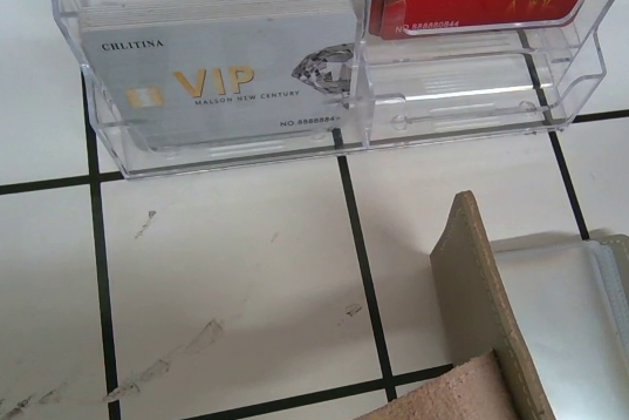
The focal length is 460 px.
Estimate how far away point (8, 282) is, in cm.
16.9
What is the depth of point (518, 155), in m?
0.208
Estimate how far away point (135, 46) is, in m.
0.143
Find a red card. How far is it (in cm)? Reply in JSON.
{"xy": [428, 12], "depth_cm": 17.5}
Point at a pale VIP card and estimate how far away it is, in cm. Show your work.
Position in the image: (191, 82)
Endpoints: (107, 89), (350, 72)
Span in pixels = √((350 − 107)² + (89 − 72)²) = 244 px
Physical span ≈ 8.4 cm
Depth = focal length × physical span / span in pixels = 460 × 8.4 / 244 = 15.8 cm
